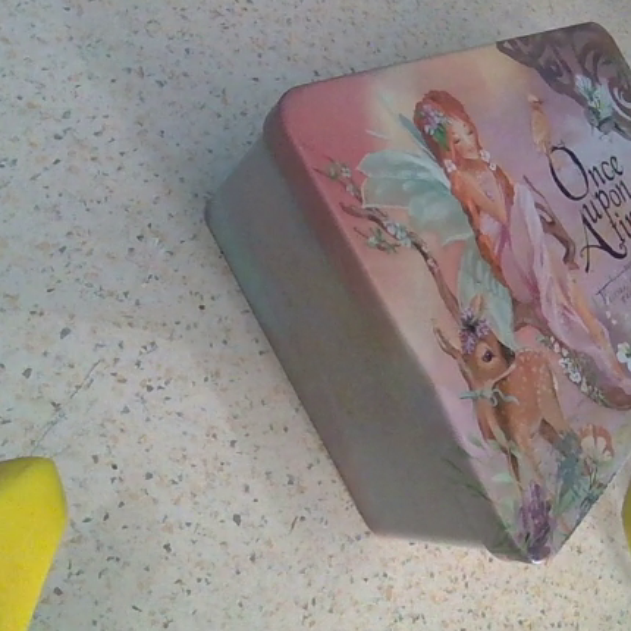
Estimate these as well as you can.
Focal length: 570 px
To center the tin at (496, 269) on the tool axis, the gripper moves 2.2 inches to the right and 0.8 inches down.
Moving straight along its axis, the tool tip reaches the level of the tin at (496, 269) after 5.0 inches.
